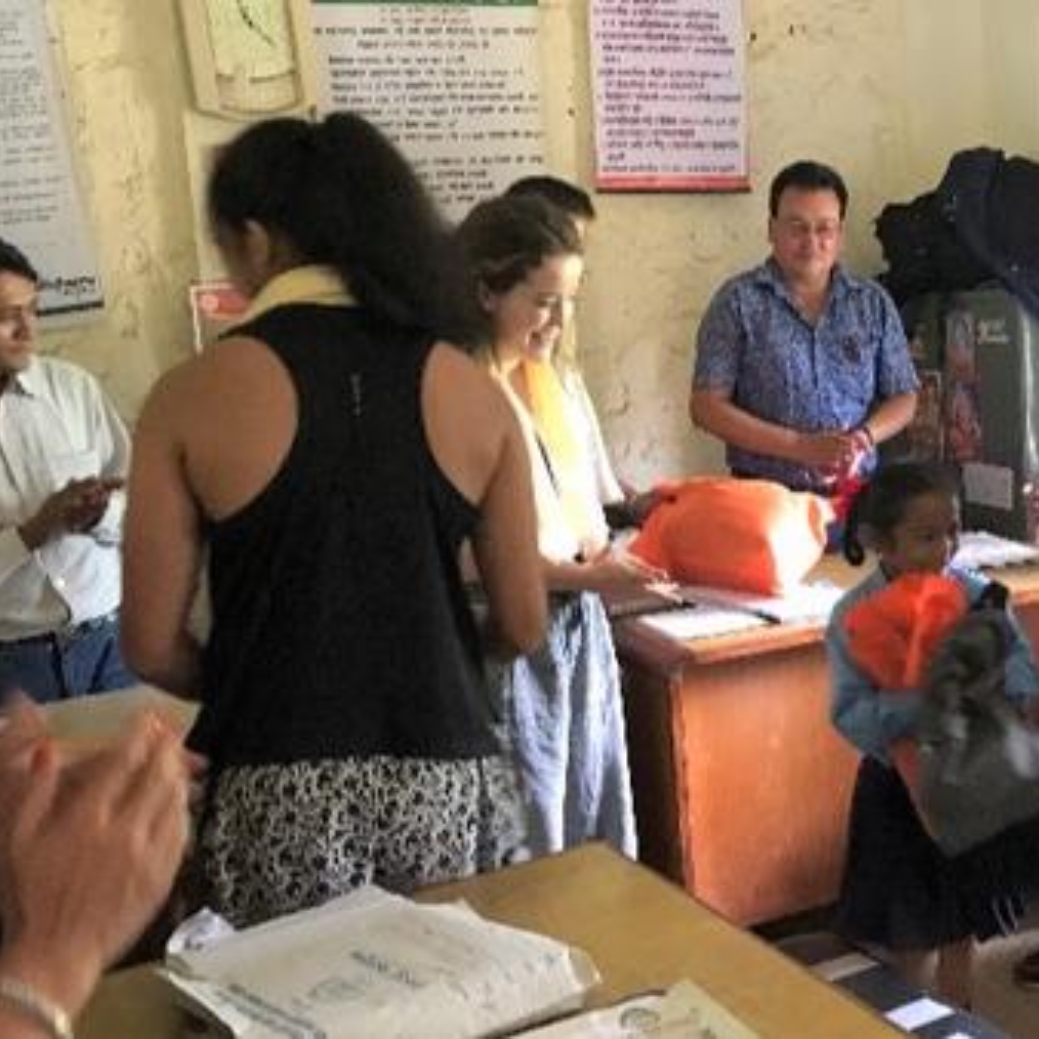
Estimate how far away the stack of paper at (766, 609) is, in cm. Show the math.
Opposite edges: (684, 597), (843, 592)
Physical span ≈ 29.9 cm
Span in the image = √((843 - 684)² + (597 - 592)²) = 159 px
Focal length ≈ 1630 px
Depth = focal length × physical span / span in the image = 1630 × 29.9 / 159 = 306.5 cm
